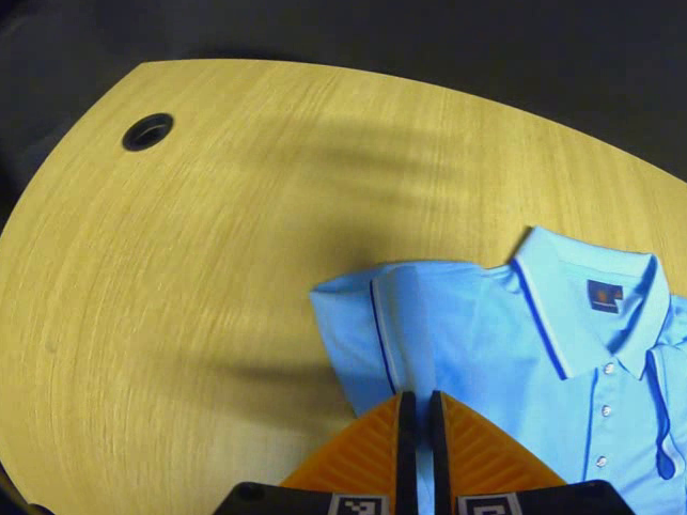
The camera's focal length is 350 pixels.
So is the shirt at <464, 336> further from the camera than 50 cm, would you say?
no

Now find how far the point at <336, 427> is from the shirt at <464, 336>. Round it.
about 10 cm

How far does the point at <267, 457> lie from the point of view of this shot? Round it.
about 17 cm

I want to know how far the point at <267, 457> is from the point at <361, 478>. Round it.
about 12 cm

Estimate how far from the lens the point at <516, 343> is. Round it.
about 20 cm

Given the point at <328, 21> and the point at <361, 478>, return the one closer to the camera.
the point at <361, 478>

